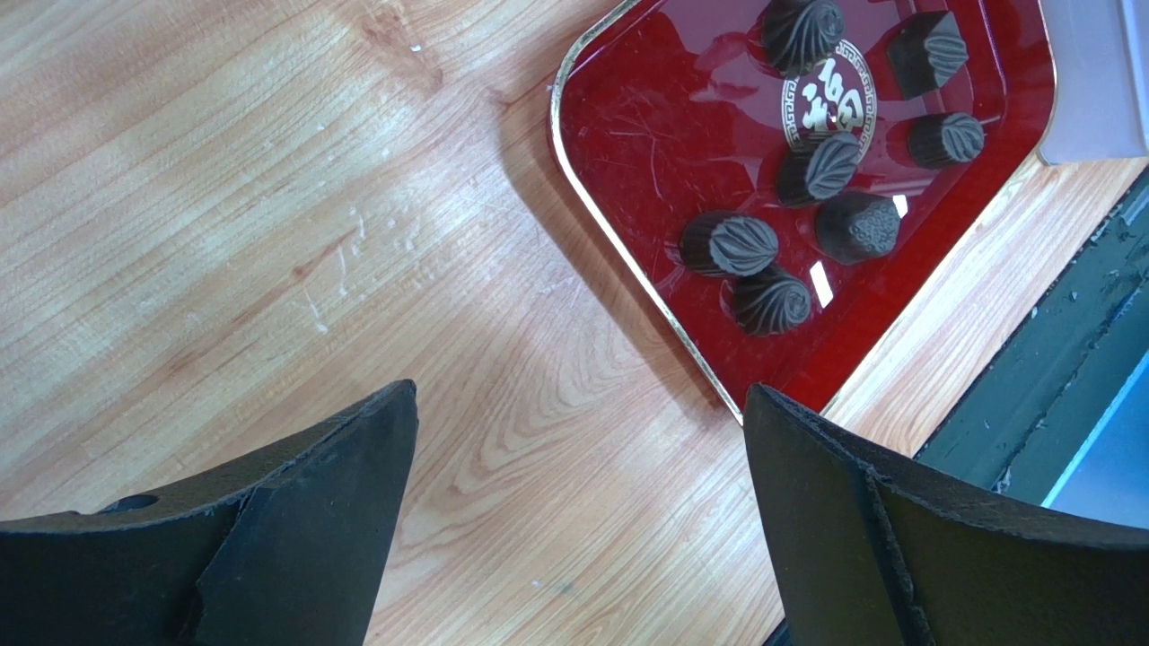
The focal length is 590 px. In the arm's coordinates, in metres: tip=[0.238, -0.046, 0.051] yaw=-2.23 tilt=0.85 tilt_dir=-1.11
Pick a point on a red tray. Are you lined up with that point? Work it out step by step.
Red tray: pixel (671, 110)
Spot straight below the gripper: (517, 369)
Error right in the image: about 0.055 m
Error up in the image: about 0.087 m
Image right, in the arm's axes = (cos(yaw), sin(yaw)) = (cos(-2.23), sin(-2.23)) = (-0.612, -0.790)
Image up, in the arm's axes = (-sin(yaw), cos(yaw)) = (0.790, -0.612)
Move = error right * image right + error up * image up = 0.055 * (-0.612, -0.790) + 0.087 * (0.790, -0.612) = (0.035, -0.097) m
Target = tip + move = (0.238, -0.046) + (0.035, -0.097) = (0.273, -0.143) m
Distance to move = sqrt(0.035^2 + (-0.097)^2) = 0.103 m
Lined up (within 0.02 m)? 0.103 >= 0.02, so no
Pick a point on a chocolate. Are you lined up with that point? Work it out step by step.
Chocolate: pixel (927, 52)
Spot straight below the gripper: (517, 369)
Error right in the image: about 0.170 m
Error up in the image: about 0.120 m
Image right, in the arm's axes = (cos(yaw), sin(yaw)) = (cos(-2.23), sin(-2.23)) = (-0.612, -0.790)
Image up, in the arm's axes = (-sin(yaw), cos(yaw)) = (0.790, -0.612)
Move = error right * image right + error up * image up = 0.170 * (-0.612, -0.790) + 0.120 * (0.790, -0.612) = (-0.009, -0.208) m
Target = tip + move = (0.238, -0.046) + (-0.009, -0.208) = (0.229, -0.254) m
Distance to move = sqrt((-0.009)^2 + (-0.208)^2) = 0.208 m
Lined up (within 0.02 m)? 0.208 >= 0.02, so no
